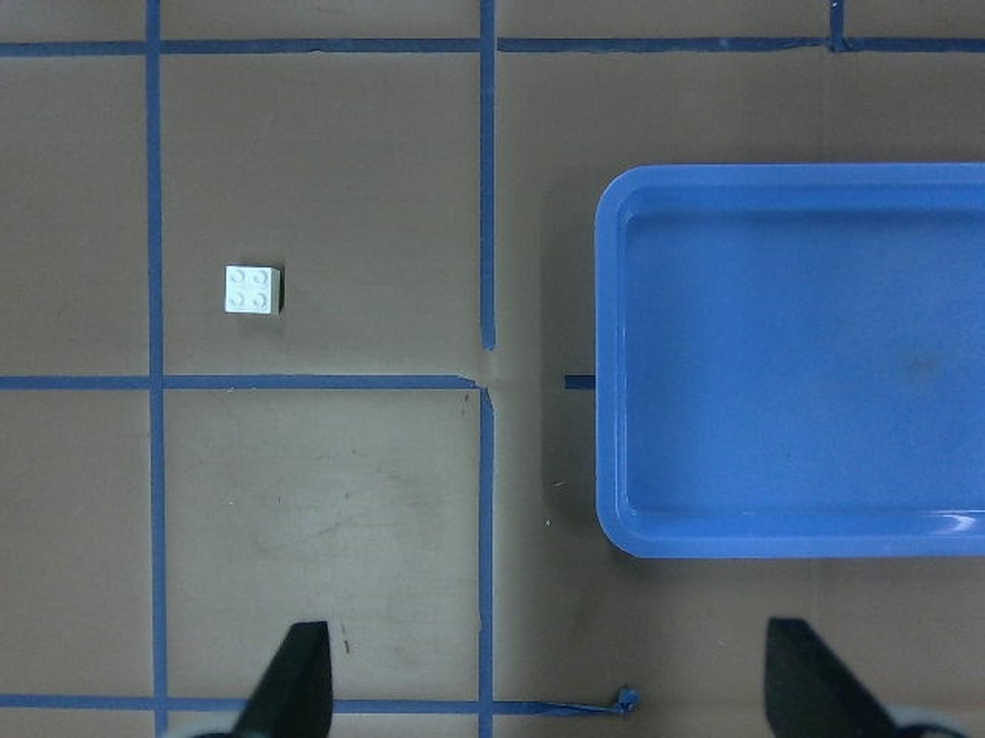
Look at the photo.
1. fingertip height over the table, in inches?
14.1
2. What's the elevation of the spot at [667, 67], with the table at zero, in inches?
0.0
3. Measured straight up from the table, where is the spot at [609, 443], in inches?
1.3
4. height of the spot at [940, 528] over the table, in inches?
0.7
